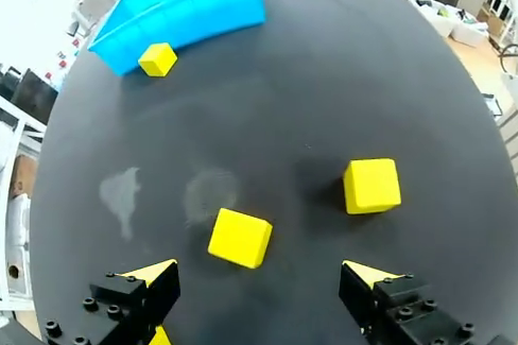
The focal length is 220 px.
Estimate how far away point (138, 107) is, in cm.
22.1
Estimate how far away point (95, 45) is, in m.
0.18
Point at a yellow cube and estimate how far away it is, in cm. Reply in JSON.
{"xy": [240, 237], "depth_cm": 13.3}
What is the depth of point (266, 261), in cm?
15.3
